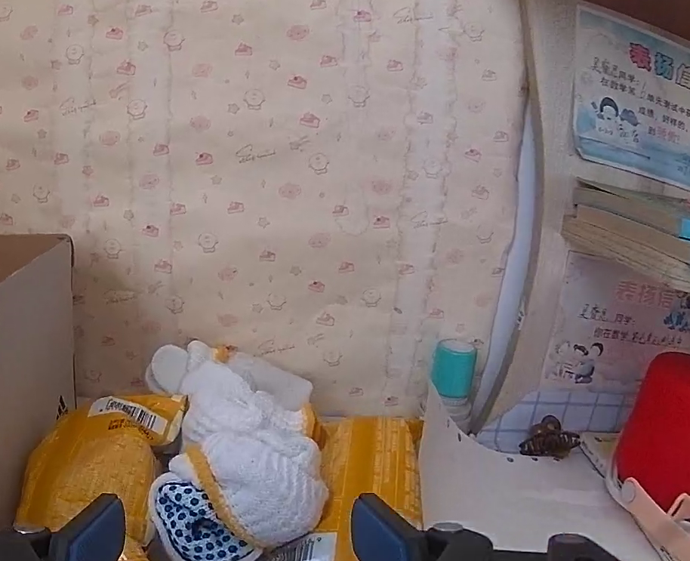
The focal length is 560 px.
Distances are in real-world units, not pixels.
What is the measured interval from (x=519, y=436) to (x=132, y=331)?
0.261 meters

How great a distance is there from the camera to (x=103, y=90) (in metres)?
0.287

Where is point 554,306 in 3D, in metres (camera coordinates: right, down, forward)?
(0.131, 0.012, 0.334)

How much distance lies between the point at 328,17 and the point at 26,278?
0.210 metres

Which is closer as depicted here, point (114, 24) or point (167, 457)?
point (167, 457)

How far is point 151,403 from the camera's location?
0.247m

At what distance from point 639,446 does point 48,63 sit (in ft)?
1.305

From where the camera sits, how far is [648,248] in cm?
23.7

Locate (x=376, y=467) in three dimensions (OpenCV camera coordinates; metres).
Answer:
(0.014, 0.076, 0.224)

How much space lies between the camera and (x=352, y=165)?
317 mm

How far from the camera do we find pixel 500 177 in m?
0.326

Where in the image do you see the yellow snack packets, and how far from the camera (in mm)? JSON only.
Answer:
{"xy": [87, 460], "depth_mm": 193}

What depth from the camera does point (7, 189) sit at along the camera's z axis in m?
0.294

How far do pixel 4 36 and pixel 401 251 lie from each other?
0.271m

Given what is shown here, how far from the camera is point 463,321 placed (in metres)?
0.355

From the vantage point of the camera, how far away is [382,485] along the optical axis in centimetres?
21.5

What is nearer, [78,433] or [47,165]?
[78,433]

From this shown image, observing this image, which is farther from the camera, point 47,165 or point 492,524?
point 47,165
